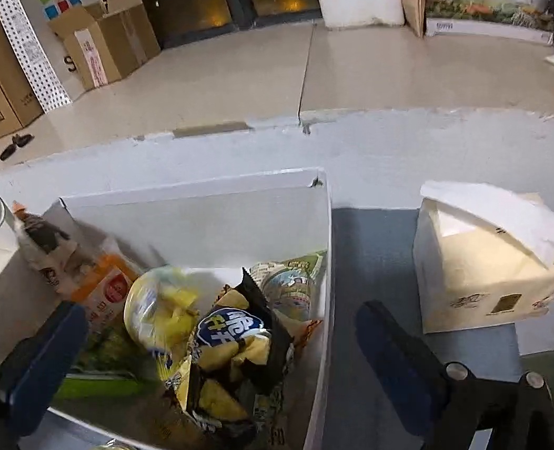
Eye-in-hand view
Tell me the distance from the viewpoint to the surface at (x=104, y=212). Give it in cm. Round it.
Estimated at 30 cm.
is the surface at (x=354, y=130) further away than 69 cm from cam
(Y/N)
N
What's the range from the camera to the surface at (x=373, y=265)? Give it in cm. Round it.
About 31 cm from the camera.
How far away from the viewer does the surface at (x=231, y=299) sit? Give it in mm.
208 mm from the camera.
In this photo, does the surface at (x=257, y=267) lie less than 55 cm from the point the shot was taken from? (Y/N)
Y
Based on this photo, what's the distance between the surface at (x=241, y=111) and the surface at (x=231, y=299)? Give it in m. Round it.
About 0.21 m.
